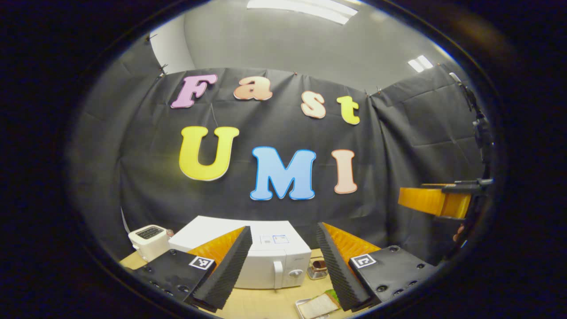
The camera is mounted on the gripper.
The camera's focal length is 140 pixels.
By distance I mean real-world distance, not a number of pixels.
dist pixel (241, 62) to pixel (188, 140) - 1.912m.
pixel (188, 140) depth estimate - 0.658m.
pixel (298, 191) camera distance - 0.754m.
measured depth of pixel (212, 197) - 0.652m.
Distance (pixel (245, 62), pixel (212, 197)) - 2.214m.
